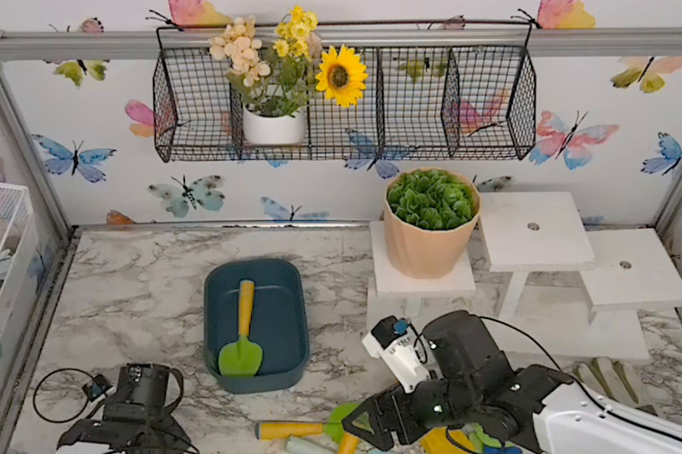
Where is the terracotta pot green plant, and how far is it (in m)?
(430, 213), 0.856 m
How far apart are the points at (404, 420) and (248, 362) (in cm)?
37.5
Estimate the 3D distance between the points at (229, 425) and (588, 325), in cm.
62.0
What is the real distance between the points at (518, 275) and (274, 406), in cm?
43.5
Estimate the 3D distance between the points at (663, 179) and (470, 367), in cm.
74.8
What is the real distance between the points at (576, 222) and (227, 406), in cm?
60.1
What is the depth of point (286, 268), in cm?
109.2
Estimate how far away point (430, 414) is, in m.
0.731
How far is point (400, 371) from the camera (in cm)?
76.1
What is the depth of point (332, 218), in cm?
127.7
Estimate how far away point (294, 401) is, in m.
0.999
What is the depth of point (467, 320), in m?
0.677
